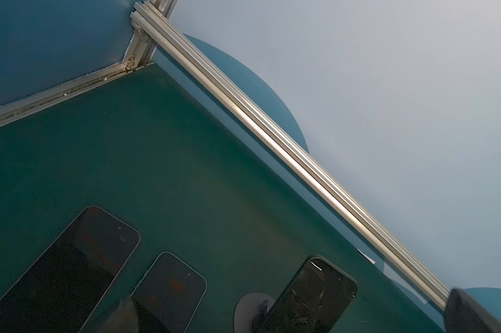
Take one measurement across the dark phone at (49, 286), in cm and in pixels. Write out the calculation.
Actual span ≈ 7.1 cm
Opposite edges: (29, 268), (86, 320)
Span in pixels = sqrt((86 - 29)^2 + (320 - 268)^2) = 77 px
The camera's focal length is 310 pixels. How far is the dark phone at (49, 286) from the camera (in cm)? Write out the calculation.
Distance = focal length * actual span / span in pixels = 310 * 7.1 / 77 = 28.6 cm
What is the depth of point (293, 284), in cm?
33.8
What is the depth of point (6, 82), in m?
0.360
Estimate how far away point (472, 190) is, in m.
0.530
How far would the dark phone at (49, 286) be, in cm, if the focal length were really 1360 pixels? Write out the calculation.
Distance = focal length * actual span / span in pixels = 1360 * 7.1 / 77 = 125.4 cm
